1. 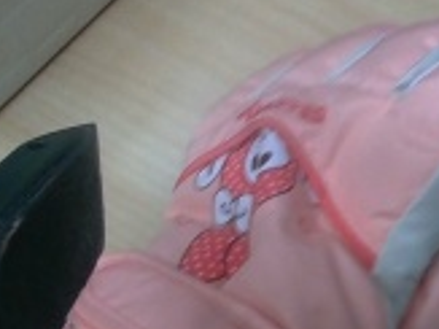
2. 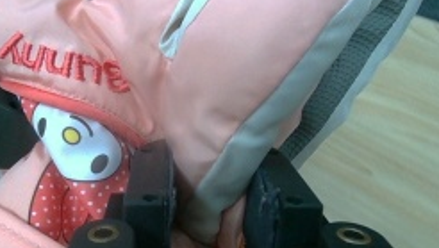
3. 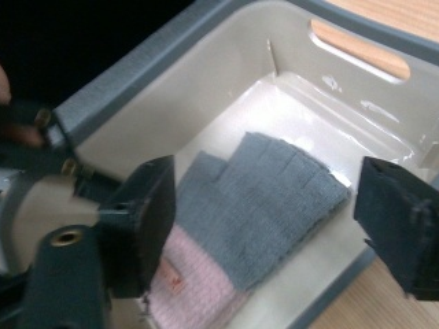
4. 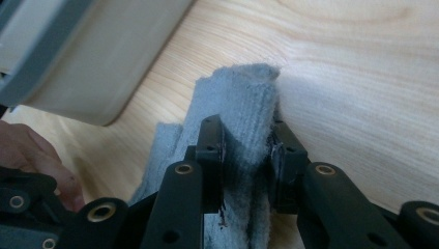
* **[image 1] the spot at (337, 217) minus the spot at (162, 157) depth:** -4.7 inches
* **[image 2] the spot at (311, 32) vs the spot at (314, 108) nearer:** the spot at (311, 32)
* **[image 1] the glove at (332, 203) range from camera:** 5.5 inches
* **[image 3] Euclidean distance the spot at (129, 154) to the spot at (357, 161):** 7.3 inches
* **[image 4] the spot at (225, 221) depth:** 3.6 inches
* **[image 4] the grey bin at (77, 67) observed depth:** 6.9 inches
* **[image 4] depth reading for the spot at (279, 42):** 6.4 inches
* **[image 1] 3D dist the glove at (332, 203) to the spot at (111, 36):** 7.7 inches
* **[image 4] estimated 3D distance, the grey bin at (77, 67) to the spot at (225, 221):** 6.5 inches
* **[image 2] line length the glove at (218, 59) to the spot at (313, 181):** 9.7 inches
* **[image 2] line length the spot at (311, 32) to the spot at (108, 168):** 2.1 inches
